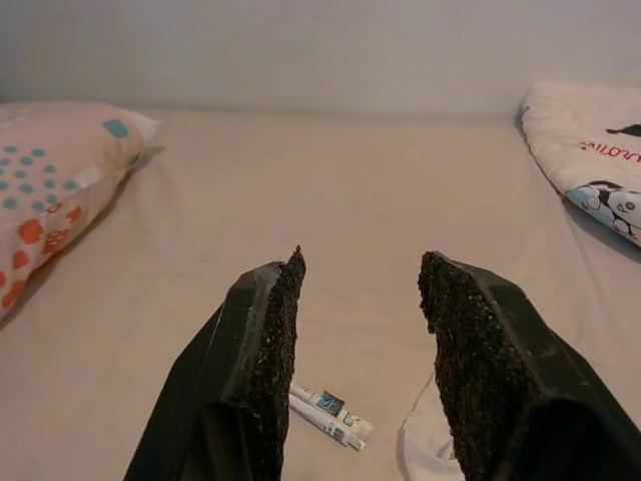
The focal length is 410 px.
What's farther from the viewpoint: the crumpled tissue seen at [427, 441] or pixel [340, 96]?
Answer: pixel [340, 96]
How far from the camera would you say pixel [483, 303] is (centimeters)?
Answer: 7.5
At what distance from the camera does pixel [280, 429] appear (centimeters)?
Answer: 7.7
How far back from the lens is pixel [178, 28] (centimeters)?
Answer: 88.9
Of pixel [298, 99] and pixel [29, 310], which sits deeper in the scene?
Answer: pixel [298, 99]
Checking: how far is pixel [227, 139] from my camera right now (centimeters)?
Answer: 86.7
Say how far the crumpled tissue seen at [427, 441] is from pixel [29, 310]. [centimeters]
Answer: 51.0
